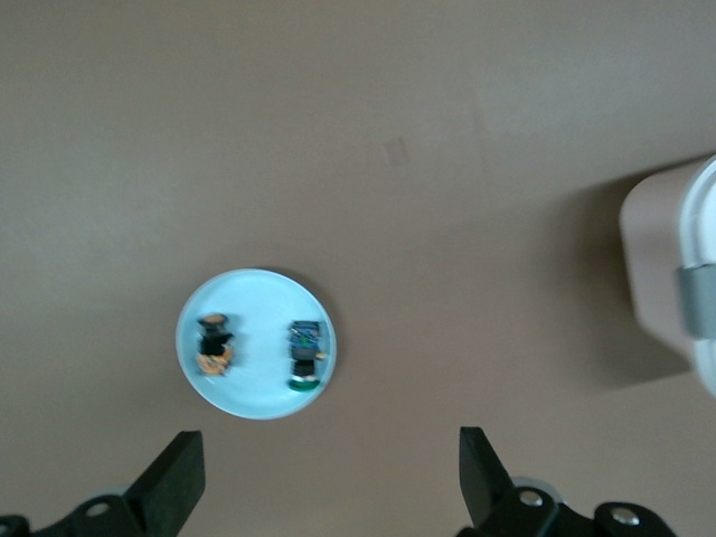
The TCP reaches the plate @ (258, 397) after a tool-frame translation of 11.7 centimeters to the left, 12.4 centimeters down and 36.1 centimeters forward.
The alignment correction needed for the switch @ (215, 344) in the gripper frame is 15.7 centimeters to the left and 4.7 centimeters down.
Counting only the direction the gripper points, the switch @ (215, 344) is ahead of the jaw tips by 32.7 centimeters.
